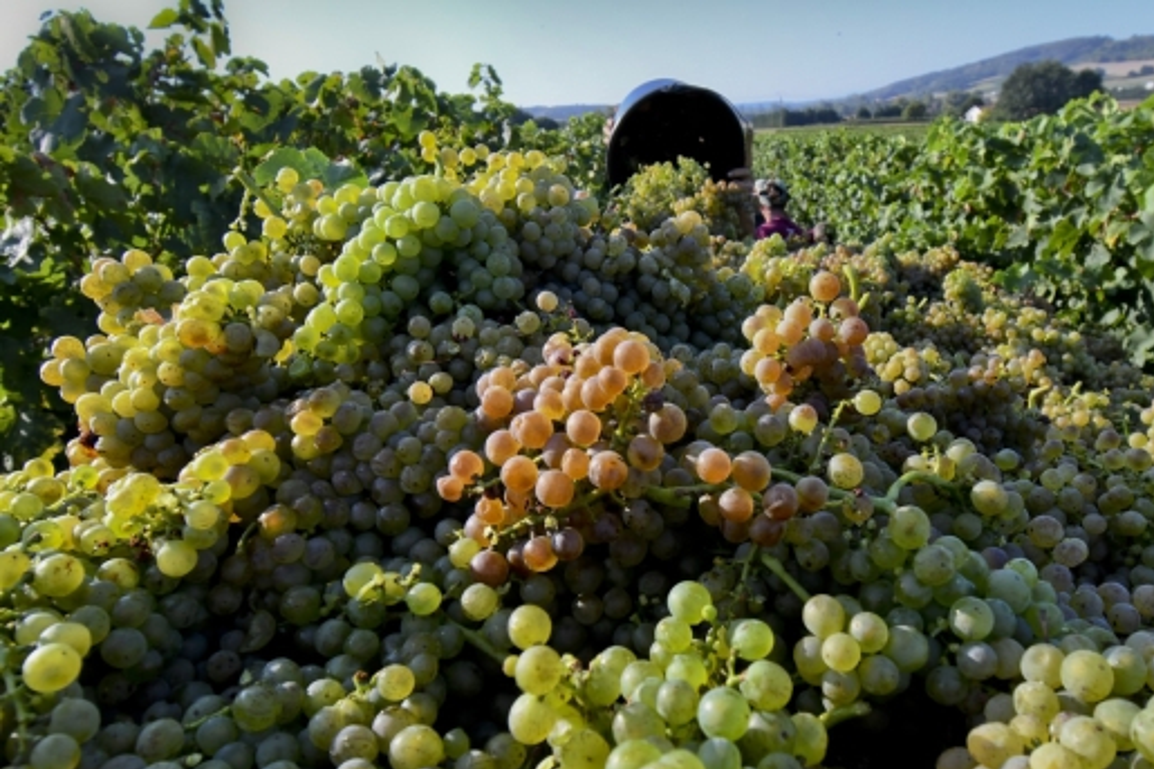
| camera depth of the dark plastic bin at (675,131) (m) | 2.47 |
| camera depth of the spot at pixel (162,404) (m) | 0.68 |
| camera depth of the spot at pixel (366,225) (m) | 0.76 |
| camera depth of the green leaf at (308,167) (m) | 1.02 |
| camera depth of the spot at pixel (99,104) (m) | 1.33 |
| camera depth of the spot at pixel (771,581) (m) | 0.61 |
